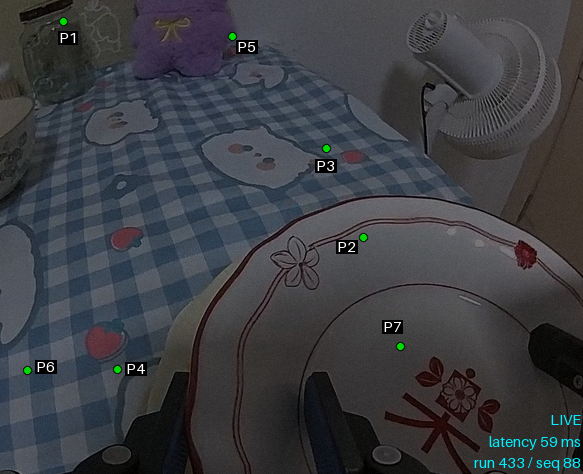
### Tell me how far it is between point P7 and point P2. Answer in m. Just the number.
0.044

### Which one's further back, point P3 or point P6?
point P3

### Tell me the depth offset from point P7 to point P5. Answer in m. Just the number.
0.315

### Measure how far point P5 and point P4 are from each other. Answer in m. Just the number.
0.437

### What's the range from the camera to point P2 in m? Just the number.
0.146

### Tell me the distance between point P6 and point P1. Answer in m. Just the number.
0.419

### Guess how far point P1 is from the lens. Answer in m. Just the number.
0.359

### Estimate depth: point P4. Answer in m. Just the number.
0.169

